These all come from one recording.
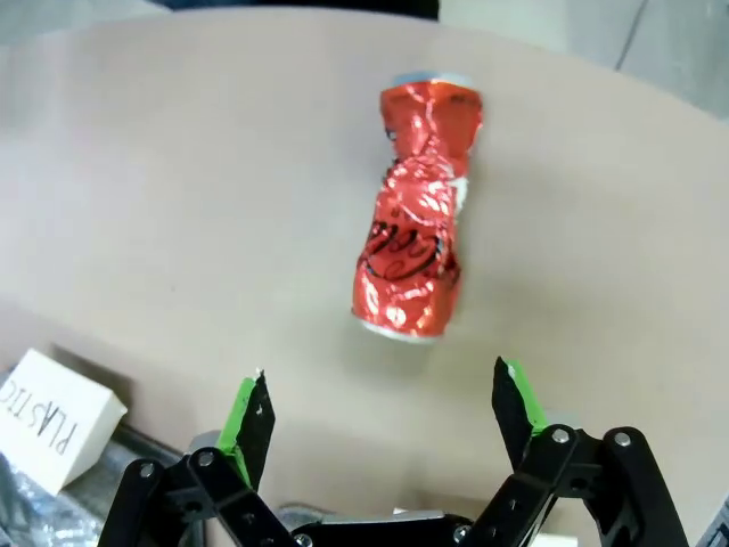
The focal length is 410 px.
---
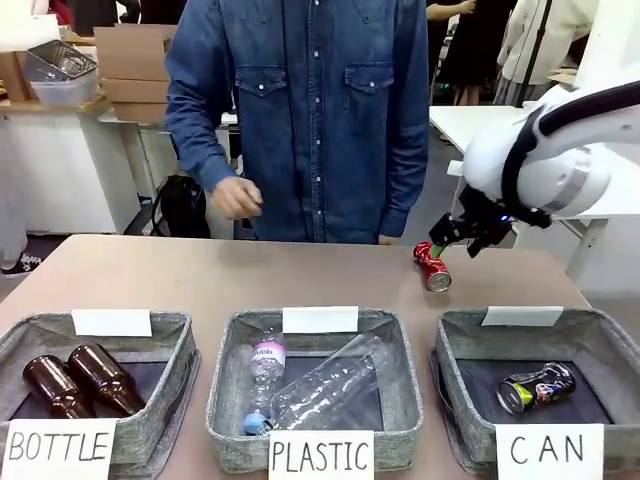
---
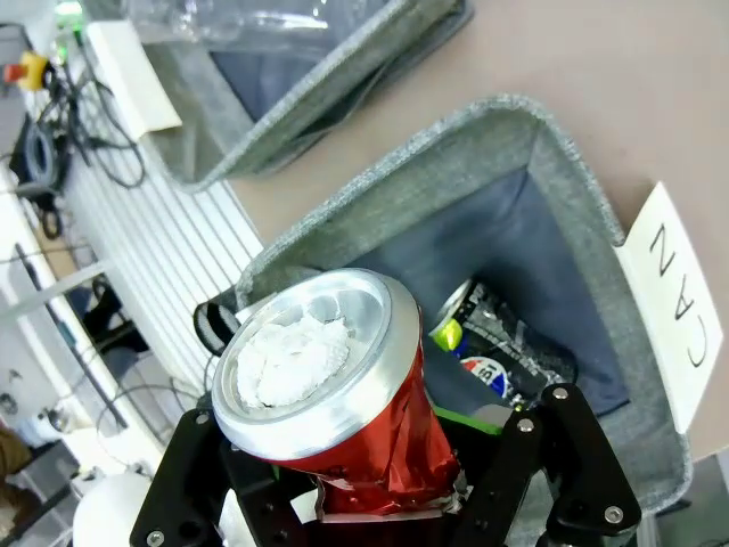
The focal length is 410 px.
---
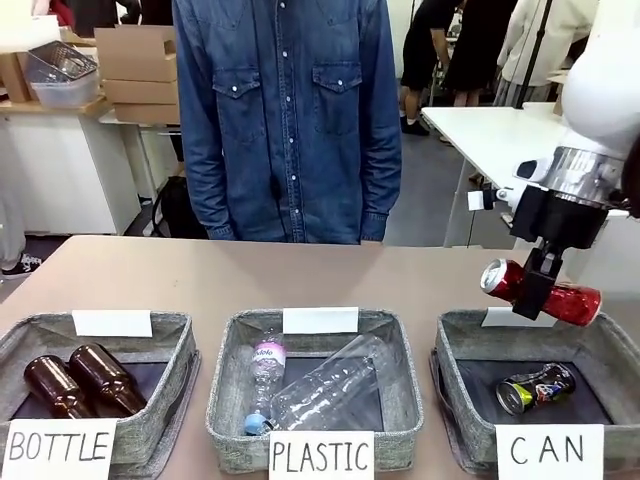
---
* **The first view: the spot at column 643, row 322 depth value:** 8.4 in
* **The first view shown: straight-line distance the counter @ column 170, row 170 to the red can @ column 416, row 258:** 7.5 in
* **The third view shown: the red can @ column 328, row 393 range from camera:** 3.2 in
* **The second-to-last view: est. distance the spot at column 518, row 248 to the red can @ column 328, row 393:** 9.2 in
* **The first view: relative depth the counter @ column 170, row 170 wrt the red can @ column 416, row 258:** 2.9 in
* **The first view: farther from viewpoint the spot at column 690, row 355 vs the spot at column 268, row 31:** the spot at column 268, row 31
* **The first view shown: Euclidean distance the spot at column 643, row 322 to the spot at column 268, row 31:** 12.0 in
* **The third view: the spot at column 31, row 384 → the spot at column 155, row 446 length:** 14.9 in
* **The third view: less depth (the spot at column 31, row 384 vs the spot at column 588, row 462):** the spot at column 588, row 462
